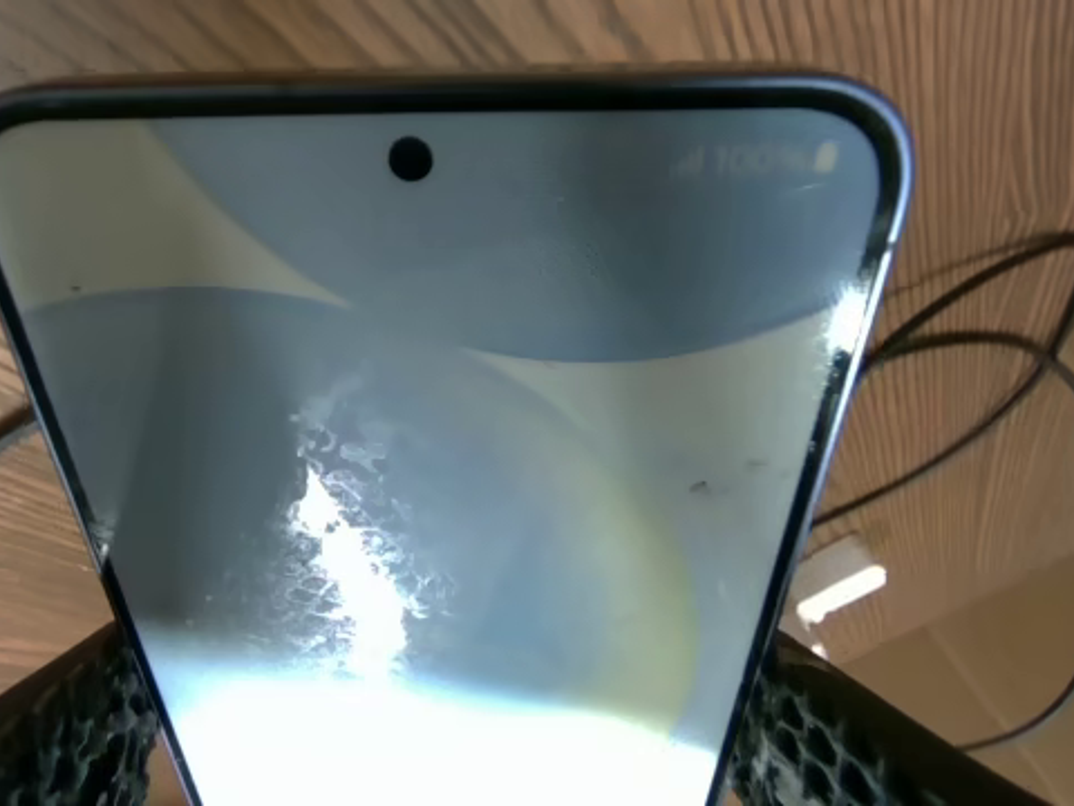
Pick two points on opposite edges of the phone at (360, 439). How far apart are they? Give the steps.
True size ≈ 7.5 cm
Edges: (48, 439), (833, 439)
Apparent size = 833 - 48 = 785 px
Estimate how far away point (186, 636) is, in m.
0.084
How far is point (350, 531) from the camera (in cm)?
7.5
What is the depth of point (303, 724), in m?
0.091
